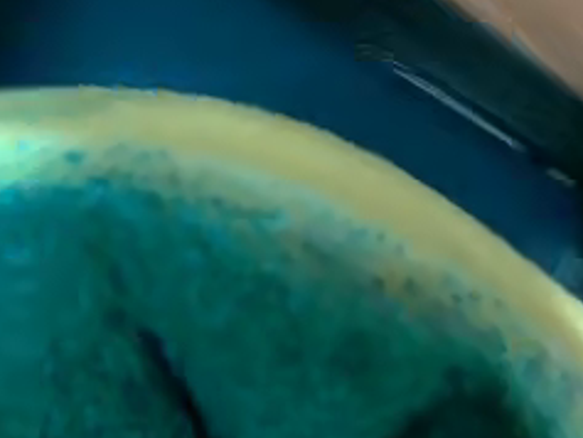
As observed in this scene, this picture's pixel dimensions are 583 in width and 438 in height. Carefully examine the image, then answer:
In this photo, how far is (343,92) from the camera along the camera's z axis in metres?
0.207

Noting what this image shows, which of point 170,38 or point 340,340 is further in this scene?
point 170,38

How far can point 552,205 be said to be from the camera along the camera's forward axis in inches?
9.23

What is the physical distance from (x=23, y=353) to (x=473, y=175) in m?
0.178

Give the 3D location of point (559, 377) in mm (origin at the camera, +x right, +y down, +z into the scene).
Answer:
(21, 13, 65)

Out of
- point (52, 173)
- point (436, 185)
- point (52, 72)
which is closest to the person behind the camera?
point (52, 173)

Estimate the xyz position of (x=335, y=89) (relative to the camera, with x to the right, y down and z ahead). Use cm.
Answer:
(1.0, -3.2, 20.6)

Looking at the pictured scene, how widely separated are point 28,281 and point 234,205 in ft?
0.057

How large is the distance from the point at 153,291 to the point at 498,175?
0.583 feet

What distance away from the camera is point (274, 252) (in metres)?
0.063

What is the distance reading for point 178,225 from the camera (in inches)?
2.42

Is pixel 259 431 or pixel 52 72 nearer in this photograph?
pixel 259 431

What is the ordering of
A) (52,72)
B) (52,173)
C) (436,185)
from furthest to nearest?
(436,185) > (52,72) > (52,173)

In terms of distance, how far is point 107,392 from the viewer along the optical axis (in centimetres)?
6.2

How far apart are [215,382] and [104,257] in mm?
14

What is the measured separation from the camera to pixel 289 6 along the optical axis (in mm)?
198

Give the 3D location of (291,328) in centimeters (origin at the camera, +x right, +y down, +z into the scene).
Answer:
(0.0, 0.9, 6.4)

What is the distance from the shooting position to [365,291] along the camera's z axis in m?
0.063

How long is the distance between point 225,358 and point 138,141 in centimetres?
1.9

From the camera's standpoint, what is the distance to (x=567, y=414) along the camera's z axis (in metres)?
0.065

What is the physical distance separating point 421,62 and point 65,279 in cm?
16.7

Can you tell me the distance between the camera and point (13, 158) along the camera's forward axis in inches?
2.41

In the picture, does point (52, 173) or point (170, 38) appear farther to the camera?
point (170, 38)
